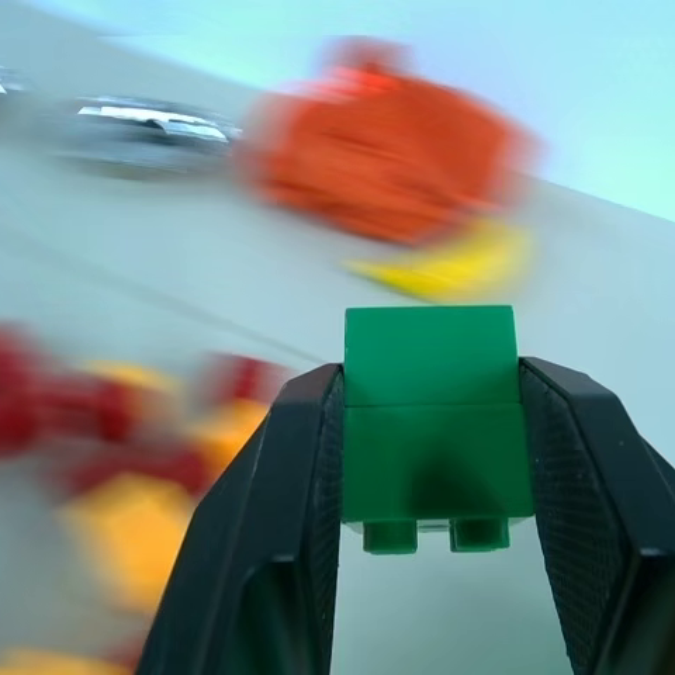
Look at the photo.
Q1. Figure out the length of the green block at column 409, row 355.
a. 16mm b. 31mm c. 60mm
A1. b.

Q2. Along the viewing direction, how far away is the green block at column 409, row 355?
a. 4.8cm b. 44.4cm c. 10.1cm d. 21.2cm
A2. c.

